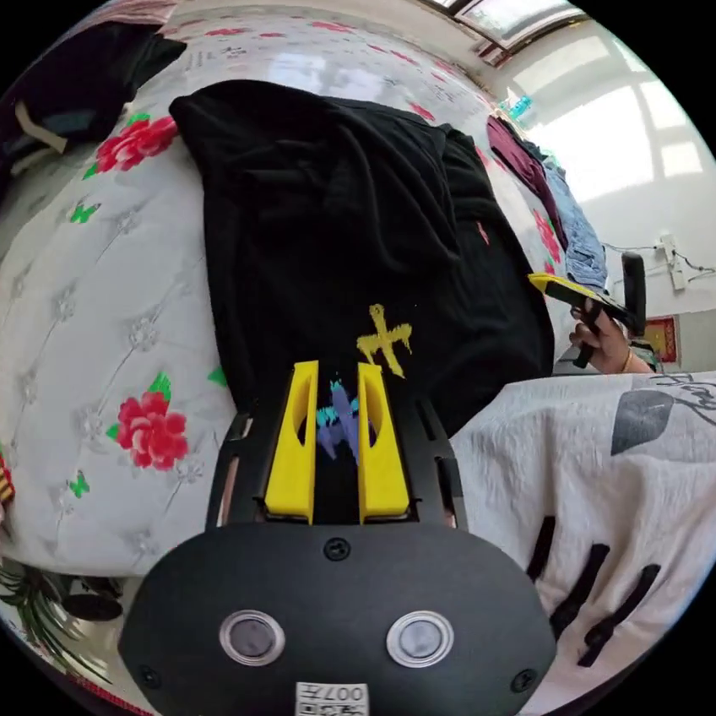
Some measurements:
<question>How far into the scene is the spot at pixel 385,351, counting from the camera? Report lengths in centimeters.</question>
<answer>about 24.3 cm</answer>
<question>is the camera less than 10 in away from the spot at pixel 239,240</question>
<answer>yes</answer>
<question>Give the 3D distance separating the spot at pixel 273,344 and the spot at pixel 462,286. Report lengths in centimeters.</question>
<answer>about 25.5 cm</answer>
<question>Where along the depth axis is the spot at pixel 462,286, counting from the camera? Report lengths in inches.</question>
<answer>about 11.9 in</answer>
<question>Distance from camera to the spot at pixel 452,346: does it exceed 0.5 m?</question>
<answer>no</answer>
